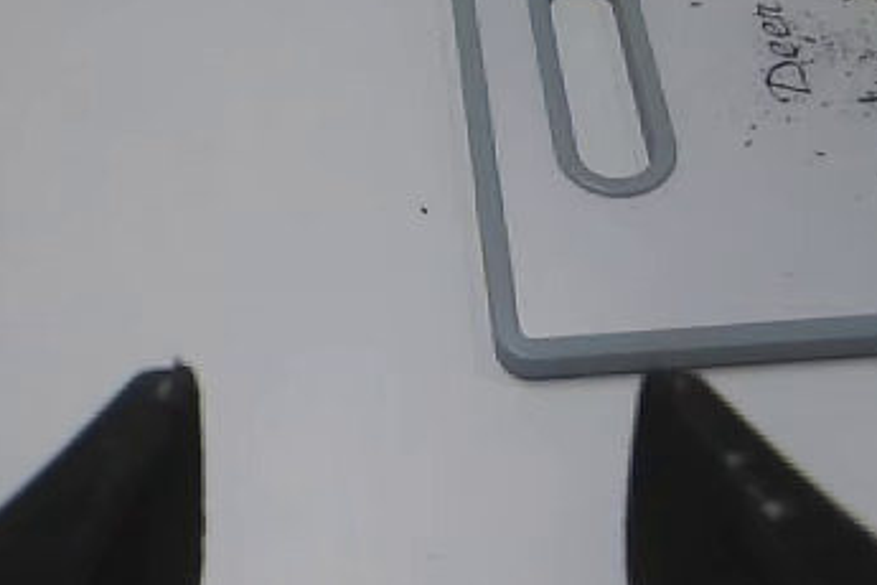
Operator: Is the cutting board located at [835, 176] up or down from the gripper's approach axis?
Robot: Down
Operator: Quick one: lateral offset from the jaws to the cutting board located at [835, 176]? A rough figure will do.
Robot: Right by 14 cm
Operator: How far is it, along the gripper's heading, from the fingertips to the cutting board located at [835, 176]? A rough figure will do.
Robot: 28 cm
